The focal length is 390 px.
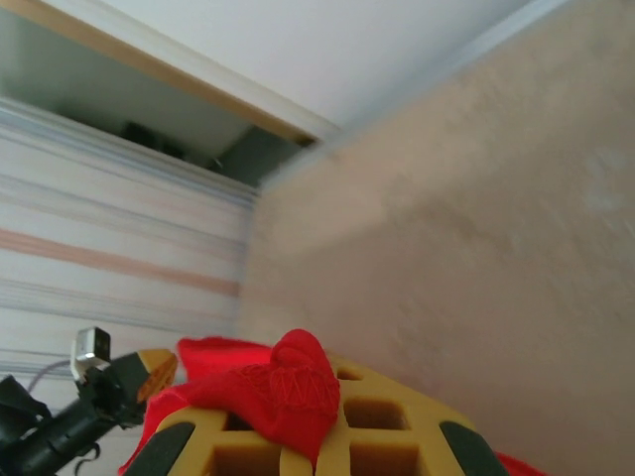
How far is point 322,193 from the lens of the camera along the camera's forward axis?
0.727m

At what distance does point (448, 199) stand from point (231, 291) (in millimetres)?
632

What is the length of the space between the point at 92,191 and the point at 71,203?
0.047 m

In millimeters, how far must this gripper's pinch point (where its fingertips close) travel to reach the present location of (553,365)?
327

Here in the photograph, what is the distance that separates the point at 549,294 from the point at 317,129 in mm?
622

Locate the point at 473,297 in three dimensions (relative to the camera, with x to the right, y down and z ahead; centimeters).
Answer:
(16.9, 6.6, 41.6)

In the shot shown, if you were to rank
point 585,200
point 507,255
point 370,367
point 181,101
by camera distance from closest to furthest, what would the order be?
point 585,200, point 507,255, point 370,367, point 181,101

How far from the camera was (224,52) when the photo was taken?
67.5cm

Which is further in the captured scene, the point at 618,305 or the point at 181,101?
the point at 181,101

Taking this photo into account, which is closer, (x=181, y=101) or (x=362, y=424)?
(x=362, y=424)

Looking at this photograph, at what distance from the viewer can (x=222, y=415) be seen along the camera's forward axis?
6.7 cm

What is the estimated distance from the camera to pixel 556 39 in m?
0.417

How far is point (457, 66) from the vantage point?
0.528 m

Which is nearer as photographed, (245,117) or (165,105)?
(245,117)

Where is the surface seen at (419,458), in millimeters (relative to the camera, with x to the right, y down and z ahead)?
(16, 33, 58)

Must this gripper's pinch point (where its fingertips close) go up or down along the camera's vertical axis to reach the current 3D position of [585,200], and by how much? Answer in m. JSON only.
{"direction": "up", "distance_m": 0.065}

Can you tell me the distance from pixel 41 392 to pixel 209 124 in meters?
3.083

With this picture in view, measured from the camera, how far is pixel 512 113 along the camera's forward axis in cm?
43.7

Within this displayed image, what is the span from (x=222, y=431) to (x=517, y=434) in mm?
373

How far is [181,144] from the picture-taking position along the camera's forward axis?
12.279 ft

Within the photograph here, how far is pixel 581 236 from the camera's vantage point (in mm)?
345

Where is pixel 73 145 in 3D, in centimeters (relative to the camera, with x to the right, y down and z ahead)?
(-50.7, -19.0, 81.4)

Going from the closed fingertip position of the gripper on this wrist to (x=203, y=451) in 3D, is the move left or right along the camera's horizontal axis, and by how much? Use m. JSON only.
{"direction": "left", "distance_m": 0.017}

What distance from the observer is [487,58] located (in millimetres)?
489

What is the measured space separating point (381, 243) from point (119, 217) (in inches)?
23.42

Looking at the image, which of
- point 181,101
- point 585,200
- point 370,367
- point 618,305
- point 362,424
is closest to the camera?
point 362,424

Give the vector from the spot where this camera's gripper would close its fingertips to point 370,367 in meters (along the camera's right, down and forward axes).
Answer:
(0.072, 0.139, 0.416)
